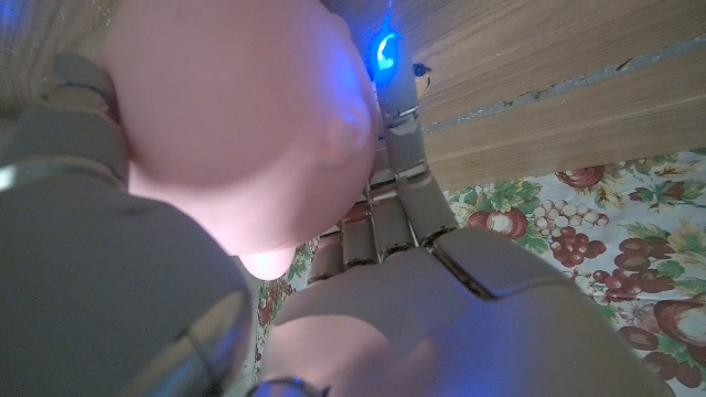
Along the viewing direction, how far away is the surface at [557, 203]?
16.8 inches
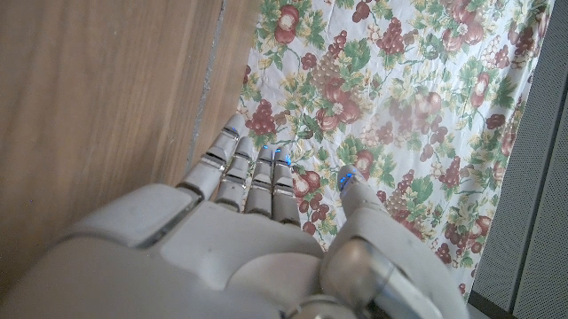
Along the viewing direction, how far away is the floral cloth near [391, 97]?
22.6 inches
